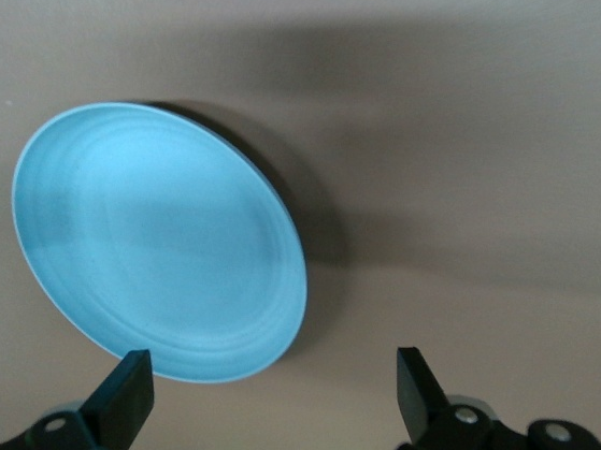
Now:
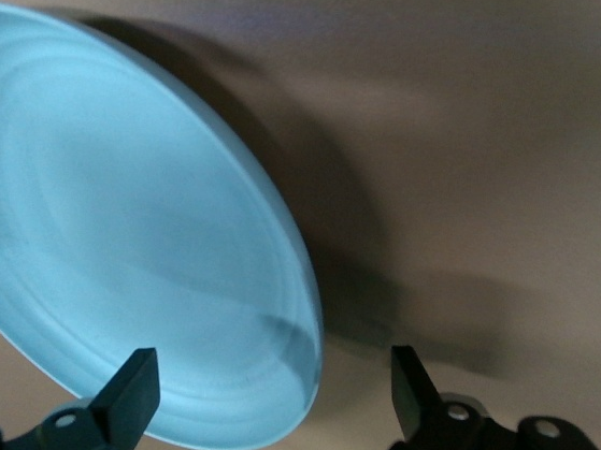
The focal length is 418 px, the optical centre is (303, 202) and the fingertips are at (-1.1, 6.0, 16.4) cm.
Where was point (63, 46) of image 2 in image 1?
[131, 121]
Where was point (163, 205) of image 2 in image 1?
[194, 208]
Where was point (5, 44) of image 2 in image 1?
[92, 127]
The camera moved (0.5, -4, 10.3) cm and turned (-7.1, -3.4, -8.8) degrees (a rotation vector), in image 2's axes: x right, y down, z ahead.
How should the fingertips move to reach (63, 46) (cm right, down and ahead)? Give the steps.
In image 1: (131, 121)
Lens distortion: small
Without the rotation = (131, 121) rotated by (7.1, 3.4, 8.8) degrees = (172, 44)
Parallax in x = 172 - 63 = 109 px
Pixels from centre = 172 - 303 = -131 px
Depth = (focal length × move right - pixels from centre × move ahead) / parallax = (418 × 0.5 - (-131) × 10.3) / 109 = (209 - (-1349.3)) / 109 = 1558.3 / 109 = 14.3 cm
Right of the camera = (x - centre x) × depth / focal length = (63 - 303) × 14.3 / 418 = -8.2 cm
Down from the camera = (y - centre y) × depth / focal length = (46 - 202) × 14.3 / 418 = -5.3 cm
From the fingertips = (right, down, depth) - fingertips = (-8.2, -5.3, 14.3) - (-1.1, 6.0, 16.4) = (-7.1, -11.3, -2.1) cm
Between the fingers? no
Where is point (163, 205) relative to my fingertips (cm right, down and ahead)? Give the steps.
In image 1: (194, 208)
Lens distortion: small
Without the rotation = (194, 208) rotated by (7.1, 3.4, 8.8) degrees = (224, 142)
Parallax in y = 142 - 205 = -63 px
Pixels from centre = 142 - 202 = -60 px
Depth = (focal length × move down - pixels from centre × move ahead) / parallax = (418 × (-4) - (-60) × 10.3) / (-63) = (-1672 - (-618)) / (-63) = -1054 / (-63) = 16.7 cm
Right of the camera = (x - centre x) × depth / focal length = (163 - 303) × 16.7 / 418 = -5.6 cm
Down from the camera = (y - centre y) × depth / focal length = (205 - 202) × 16.7 / 418 = 0.1 cm
From the fingertips = (right, down, depth) - fingertips = (-5.6, 0.1, 16.7) - (-1.1, 6.0, 16.4) = (-4.5, -5.9, 0.3) cm
Between the fingers? no
